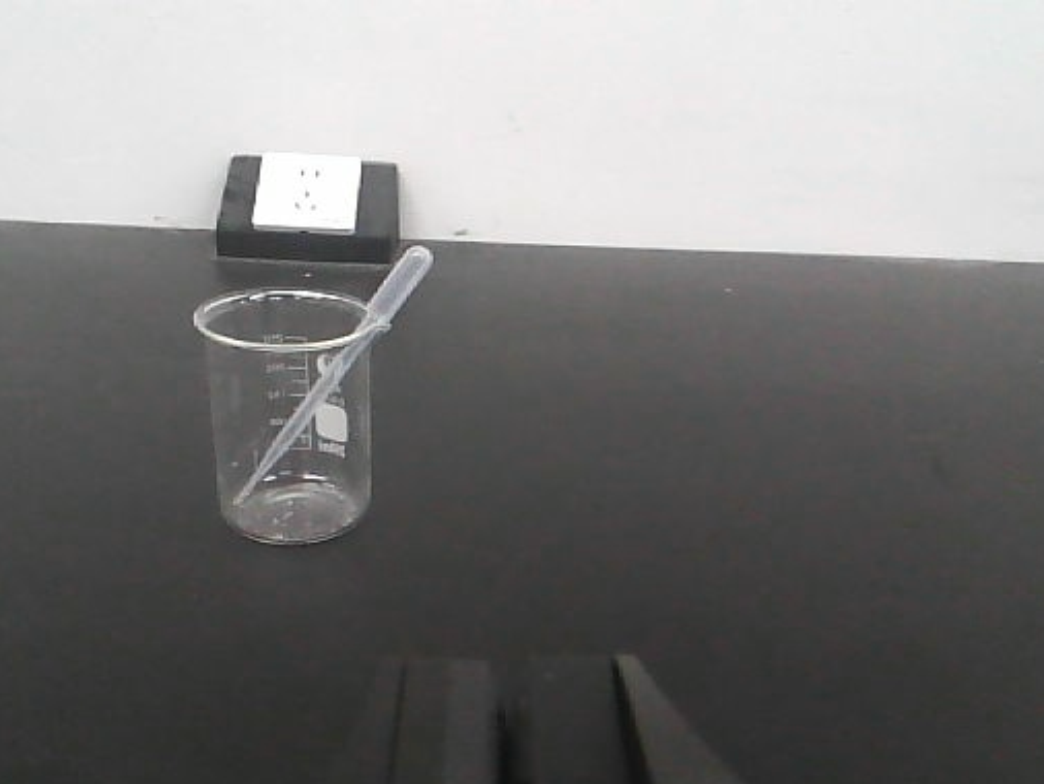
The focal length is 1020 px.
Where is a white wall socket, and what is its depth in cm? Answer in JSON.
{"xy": [308, 190], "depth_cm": 86.4}
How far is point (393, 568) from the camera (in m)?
0.430
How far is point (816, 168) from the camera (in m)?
0.903
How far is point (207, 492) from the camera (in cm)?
48.3
